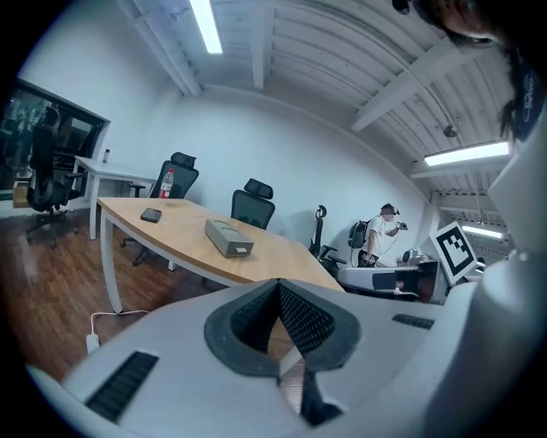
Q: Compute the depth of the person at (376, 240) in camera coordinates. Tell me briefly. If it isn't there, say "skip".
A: Looks like 1.51m.
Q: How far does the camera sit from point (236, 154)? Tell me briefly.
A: It's about 1.81m away.
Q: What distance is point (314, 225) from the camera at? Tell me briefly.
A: Roughly 2.07m.
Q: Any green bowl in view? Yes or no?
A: no
